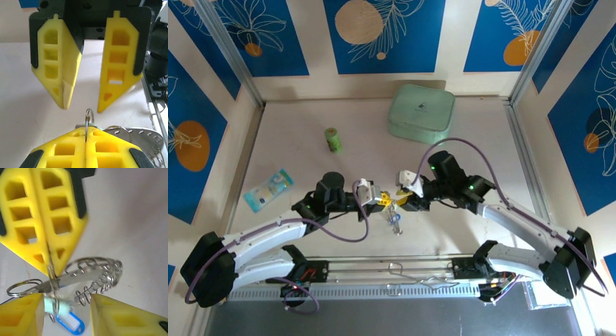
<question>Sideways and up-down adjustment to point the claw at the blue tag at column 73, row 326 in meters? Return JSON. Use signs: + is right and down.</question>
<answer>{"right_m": 0.009, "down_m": 0.156}</answer>
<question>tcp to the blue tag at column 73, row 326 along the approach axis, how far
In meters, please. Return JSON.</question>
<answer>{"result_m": 0.103}</answer>
